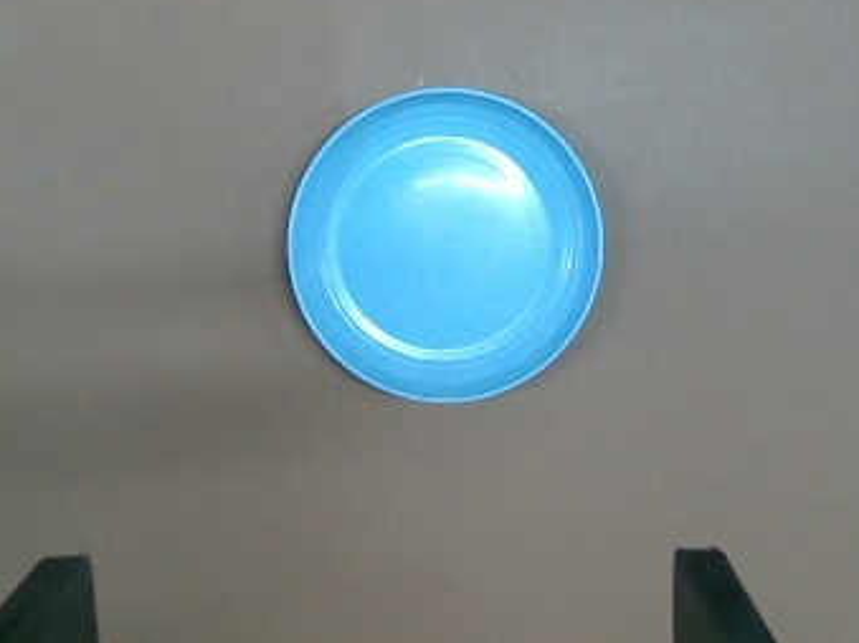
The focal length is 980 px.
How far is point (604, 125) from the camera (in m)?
0.64
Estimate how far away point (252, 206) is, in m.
0.63
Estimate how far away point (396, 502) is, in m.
0.64
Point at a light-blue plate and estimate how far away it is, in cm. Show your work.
Pixel: (447, 213)
Endpoints: (445, 89), (445, 401)
Apparent size = 401 − 89 = 312 px
True size ≈ 19.7 cm
Distance = focal length × true size ÷ apparent size = 980 × 19.7 ÷ 312 = 61.9 cm
